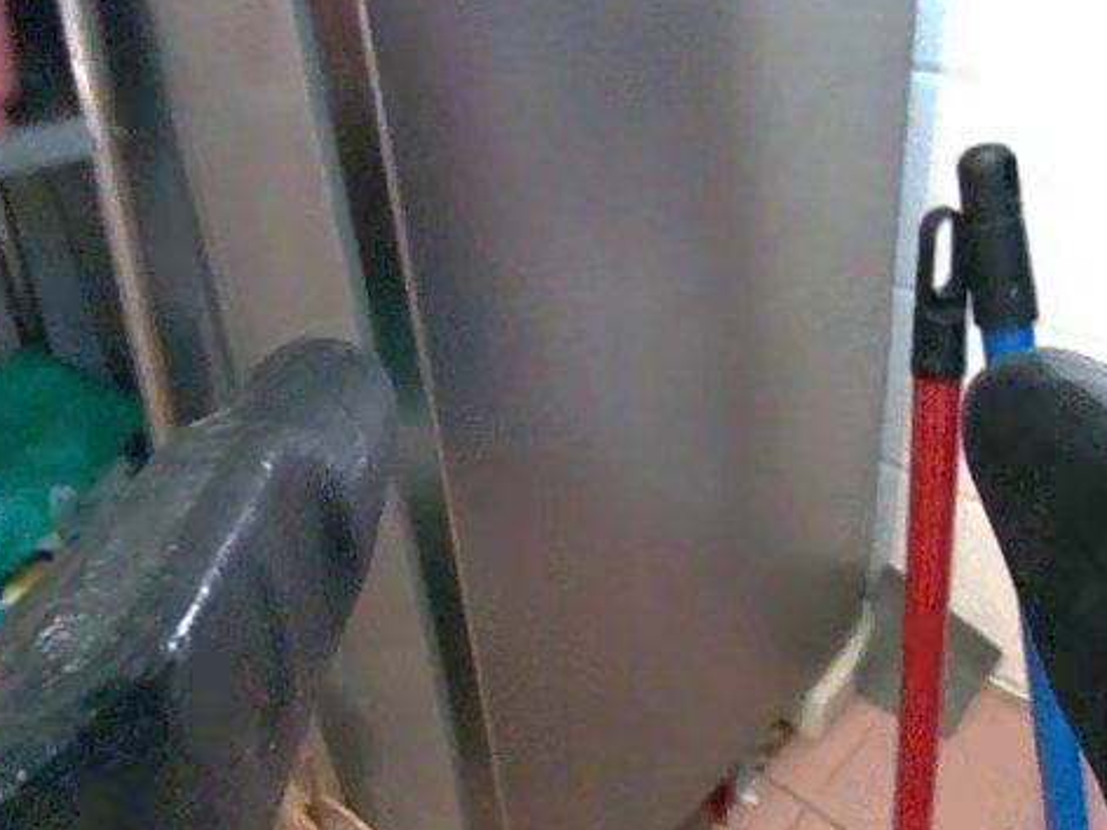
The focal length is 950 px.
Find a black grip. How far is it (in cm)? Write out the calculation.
Position in the image: (997, 268)
Edge pixels: (980, 147), (1006, 328)
Apparent size = sqrt((1006 - 980)^2 + (328 - 147)^2) = 183 px
Real size: about 7.3 cm
Distance = focal length * real size / apparent size = 950 * 7.3 / 183 = 37.9 cm
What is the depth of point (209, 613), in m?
0.061
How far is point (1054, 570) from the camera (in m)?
0.085
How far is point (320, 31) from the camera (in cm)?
48.2
